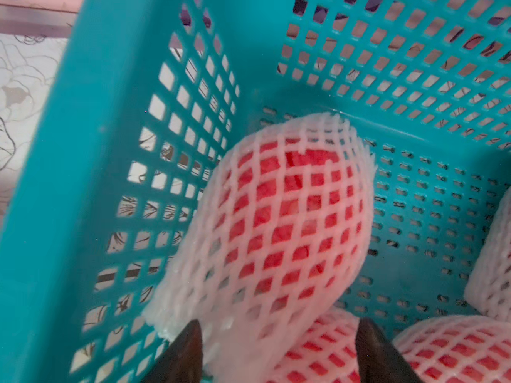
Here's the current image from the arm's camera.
Question: What would it take, sideways and vertically, for the arm to point at the teal basket at (485, 65)? Answer in a sentence.
Answer: Move the gripper 0.102m to the right and 0.081m up.

Question: Forward distance along the approach axis, fingertips to the teal basket at (485, 65)? Tell me briefly.
Answer: Around 0.081m forward.

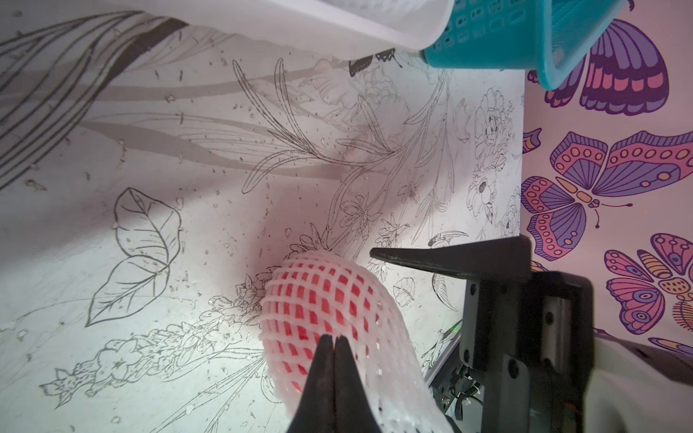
Question: What would it take, sideways and vertically, for the arm to point at the teal basket at (540, 35)? Answer in a sentence.
Answer: Move the gripper 0.127m to the right and 0.112m up.

Question: Forward distance along the approach axis, fingertips to the teal basket at (540, 35)? Tell me briefly.
Answer: Around 0.117m forward.

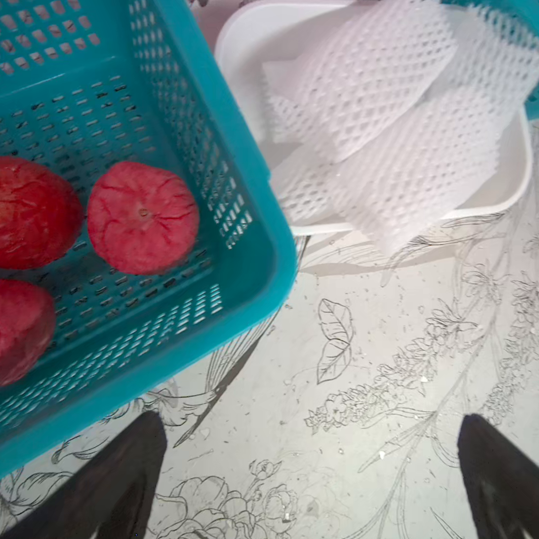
Question: What would it take, sideways and vertically, for the arm to point at the teal plastic basket at (51, 62)? Answer in a sentence.
Answer: Move the gripper 0.199m to the left and 0.093m up.

Question: Forward distance along the approach axis, fingertips to the teal plastic basket at (51, 62)? Tell me briefly.
Answer: Around 0.219m forward.

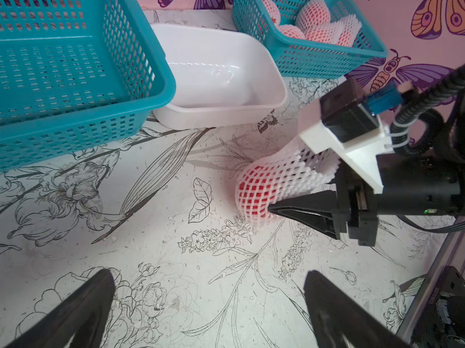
Question: What would it take, sideways and vertically, for the arm to point at the teal basket at (57, 76)? Answer in a sentence.
Answer: Move the gripper 0.227m to the left and 0.074m up.

Question: Forward distance along the approach axis, fingertips to the teal basket at (57, 76)? Tell me briefly.
Answer: Around 0.257m forward.

